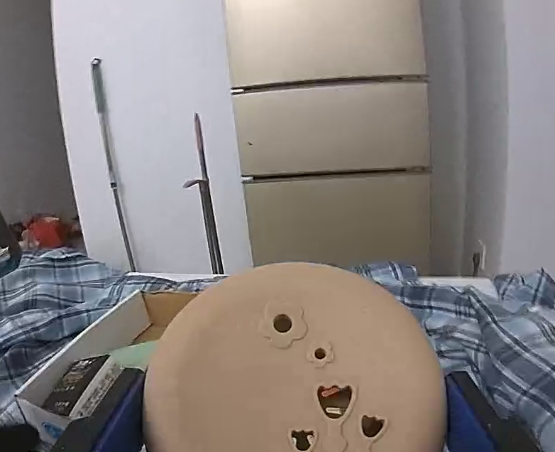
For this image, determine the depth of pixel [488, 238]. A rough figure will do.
1382 mm.
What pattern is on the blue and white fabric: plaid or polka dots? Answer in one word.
Plaid
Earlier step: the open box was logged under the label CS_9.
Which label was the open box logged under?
CS_9
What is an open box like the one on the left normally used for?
Holding or storing items
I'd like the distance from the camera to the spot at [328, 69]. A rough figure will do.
1093 mm.
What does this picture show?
A round tan object with flower-shaped cutouts is in front of an open box on blue and white plaid fabric, with a pale panelled unit and two thin poles behind.
